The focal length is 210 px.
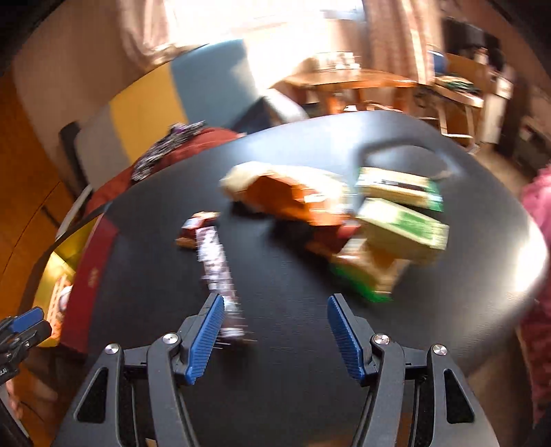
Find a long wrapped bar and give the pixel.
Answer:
[217, 261]

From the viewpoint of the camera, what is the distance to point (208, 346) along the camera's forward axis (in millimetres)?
83

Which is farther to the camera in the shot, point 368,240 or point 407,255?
point 368,240

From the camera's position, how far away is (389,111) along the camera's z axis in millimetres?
430

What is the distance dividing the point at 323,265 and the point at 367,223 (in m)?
0.062

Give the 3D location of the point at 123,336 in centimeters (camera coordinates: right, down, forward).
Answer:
(-19.3, 12.1, 19.7)

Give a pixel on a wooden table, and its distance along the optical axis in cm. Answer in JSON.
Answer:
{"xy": [347, 78], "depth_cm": 67.6}

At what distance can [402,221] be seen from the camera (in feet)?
0.504

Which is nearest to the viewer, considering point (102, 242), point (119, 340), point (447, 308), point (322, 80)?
point (447, 308)

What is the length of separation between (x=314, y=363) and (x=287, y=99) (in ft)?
4.380

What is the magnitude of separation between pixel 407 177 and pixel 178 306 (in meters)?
0.326

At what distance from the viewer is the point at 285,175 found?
21.7cm

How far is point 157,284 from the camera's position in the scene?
0.784 ft

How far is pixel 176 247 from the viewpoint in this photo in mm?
273

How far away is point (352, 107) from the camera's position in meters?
0.848

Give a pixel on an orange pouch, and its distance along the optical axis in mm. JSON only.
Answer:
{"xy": [286, 199], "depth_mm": 207}

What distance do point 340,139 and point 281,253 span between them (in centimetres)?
27.8

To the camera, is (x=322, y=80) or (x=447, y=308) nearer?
(x=447, y=308)

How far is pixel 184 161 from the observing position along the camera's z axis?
0.473 metres

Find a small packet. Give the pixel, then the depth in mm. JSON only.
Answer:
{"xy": [196, 227], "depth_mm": 263}

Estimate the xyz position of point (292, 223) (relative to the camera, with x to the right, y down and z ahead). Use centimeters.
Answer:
(2.1, -2.0, 25.0)
